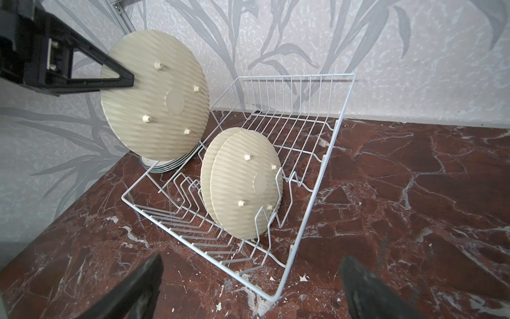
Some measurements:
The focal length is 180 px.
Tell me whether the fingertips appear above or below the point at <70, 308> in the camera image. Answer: above
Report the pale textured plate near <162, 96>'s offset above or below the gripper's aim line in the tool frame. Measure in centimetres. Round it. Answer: 5 centimetres up
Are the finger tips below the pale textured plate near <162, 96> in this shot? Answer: yes
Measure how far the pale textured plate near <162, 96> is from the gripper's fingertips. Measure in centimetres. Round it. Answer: 25 centimetres
